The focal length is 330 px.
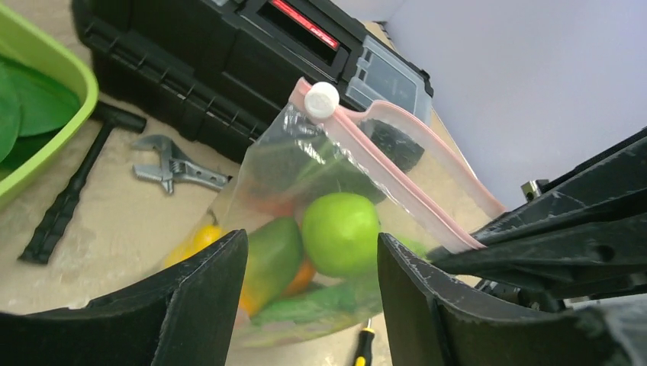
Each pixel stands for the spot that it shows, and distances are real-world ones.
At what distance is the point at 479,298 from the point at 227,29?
32.7 cm

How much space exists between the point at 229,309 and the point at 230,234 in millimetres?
30

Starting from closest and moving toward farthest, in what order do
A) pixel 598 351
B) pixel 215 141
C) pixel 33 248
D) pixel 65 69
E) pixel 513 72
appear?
pixel 598 351 < pixel 33 248 < pixel 65 69 < pixel 215 141 < pixel 513 72

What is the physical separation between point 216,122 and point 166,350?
345 mm

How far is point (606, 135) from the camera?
683 mm

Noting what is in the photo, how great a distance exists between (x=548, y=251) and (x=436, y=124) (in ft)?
2.445

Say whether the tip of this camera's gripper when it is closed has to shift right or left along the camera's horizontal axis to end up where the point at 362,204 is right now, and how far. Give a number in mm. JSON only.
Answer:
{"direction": "right", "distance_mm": 26}

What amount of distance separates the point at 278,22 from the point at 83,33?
0.202 m

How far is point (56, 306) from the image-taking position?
315mm

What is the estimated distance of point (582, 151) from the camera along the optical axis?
72.0 cm

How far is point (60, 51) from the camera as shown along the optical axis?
1.131 feet

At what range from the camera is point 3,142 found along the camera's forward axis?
11.68 inches

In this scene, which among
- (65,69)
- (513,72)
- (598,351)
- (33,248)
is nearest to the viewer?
(598,351)

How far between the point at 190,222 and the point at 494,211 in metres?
0.349

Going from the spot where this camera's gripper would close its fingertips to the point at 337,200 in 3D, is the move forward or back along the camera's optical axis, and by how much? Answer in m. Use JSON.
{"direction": "forward", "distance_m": 0.037}

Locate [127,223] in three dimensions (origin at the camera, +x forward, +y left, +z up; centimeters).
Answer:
(37.8, 23.3, -4.5)

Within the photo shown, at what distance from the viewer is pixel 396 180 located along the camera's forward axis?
0.166 m

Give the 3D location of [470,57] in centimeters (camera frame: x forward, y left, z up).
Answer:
(84.7, -36.9, 32.9)

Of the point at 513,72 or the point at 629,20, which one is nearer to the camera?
the point at 629,20

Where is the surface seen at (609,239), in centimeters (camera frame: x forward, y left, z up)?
(14.9, -12.9, -2.5)

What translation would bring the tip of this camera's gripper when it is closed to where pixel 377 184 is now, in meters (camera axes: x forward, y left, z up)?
(0.021, -0.033, 0.025)

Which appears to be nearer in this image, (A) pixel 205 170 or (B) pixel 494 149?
(A) pixel 205 170

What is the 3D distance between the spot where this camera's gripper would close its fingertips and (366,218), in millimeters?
47

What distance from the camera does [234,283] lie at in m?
0.125

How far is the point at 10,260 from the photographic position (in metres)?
0.312

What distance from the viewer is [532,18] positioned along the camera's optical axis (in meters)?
0.729

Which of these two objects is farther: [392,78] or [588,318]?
[392,78]
